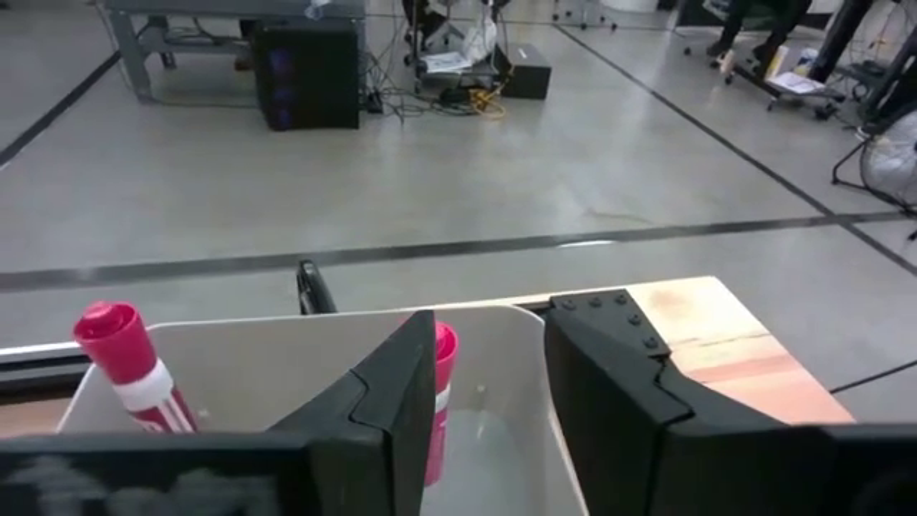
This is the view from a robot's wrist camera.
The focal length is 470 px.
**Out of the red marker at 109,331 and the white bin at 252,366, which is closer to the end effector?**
Go with the red marker.

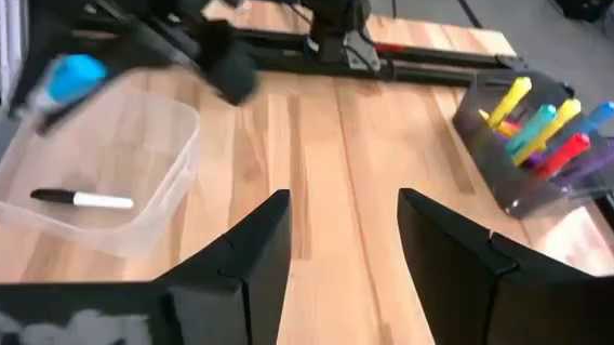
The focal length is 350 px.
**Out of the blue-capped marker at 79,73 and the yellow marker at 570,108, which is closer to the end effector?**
Go with the blue-capped marker.

